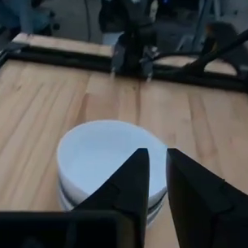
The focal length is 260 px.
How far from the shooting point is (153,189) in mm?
329

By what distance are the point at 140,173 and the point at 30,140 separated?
1.631 ft

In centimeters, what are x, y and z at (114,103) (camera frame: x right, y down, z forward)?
(-2.4, -5.1, 66.5)

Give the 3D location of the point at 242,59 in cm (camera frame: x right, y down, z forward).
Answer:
(41.9, -22.6, 90.0)

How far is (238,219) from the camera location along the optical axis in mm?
51

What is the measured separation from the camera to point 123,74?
0.773 meters

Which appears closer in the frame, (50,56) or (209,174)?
(209,174)

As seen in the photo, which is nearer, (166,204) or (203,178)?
(203,178)

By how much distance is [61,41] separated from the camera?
2.905ft

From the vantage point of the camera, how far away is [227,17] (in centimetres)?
336.0

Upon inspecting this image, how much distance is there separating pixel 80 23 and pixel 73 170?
3.250 meters

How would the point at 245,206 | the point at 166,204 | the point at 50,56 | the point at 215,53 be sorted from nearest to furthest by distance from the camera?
the point at 245,206 → the point at 166,204 → the point at 215,53 → the point at 50,56

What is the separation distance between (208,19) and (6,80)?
2538 millimetres

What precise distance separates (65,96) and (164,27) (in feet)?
7.049

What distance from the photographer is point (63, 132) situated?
1.862 ft

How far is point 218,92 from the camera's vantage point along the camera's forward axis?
2.523 feet

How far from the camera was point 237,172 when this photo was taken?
536mm
